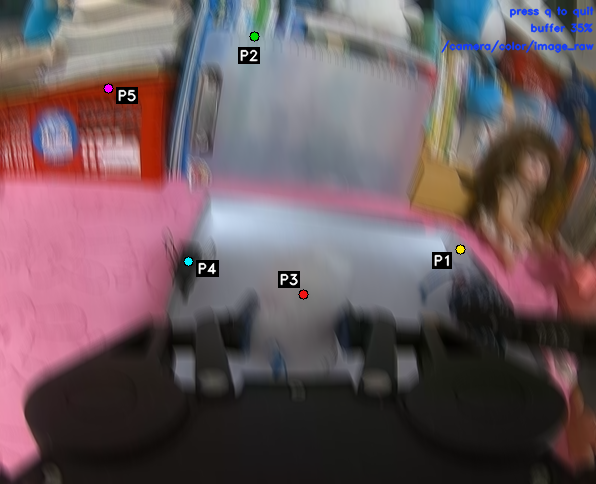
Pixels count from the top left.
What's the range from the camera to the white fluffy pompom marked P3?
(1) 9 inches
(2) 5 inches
2

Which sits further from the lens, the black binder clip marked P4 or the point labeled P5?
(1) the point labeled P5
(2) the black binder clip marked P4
1

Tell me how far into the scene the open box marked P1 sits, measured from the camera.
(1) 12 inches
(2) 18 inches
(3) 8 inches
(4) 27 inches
1

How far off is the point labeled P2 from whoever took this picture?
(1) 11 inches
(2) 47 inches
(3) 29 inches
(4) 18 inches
1

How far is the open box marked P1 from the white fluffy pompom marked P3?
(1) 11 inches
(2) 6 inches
1

